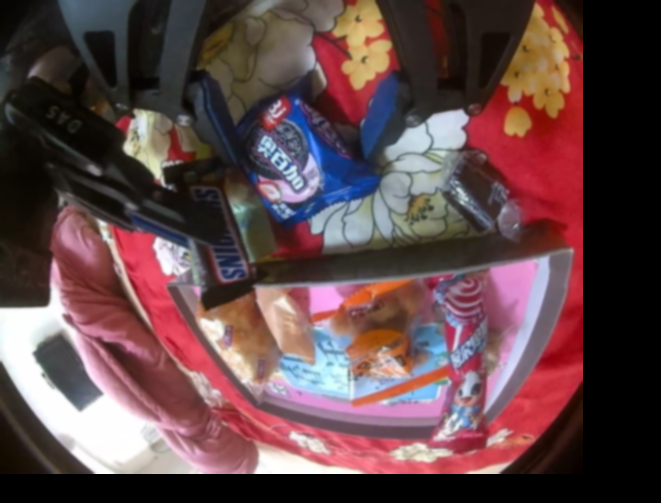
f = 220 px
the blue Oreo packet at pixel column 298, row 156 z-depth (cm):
10.3
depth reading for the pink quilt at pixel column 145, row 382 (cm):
44.0
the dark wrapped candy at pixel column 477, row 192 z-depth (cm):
6.9
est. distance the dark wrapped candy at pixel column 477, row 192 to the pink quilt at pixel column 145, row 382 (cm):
81.9
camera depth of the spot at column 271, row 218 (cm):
14.1
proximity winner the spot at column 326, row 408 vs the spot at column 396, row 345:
spot at column 396, row 345
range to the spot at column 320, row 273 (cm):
11.3
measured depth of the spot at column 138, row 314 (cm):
49.2
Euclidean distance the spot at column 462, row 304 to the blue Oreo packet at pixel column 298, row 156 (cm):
10.9
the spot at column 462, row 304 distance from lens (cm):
8.3
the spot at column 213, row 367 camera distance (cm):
30.9
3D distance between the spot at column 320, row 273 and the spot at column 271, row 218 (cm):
4.9
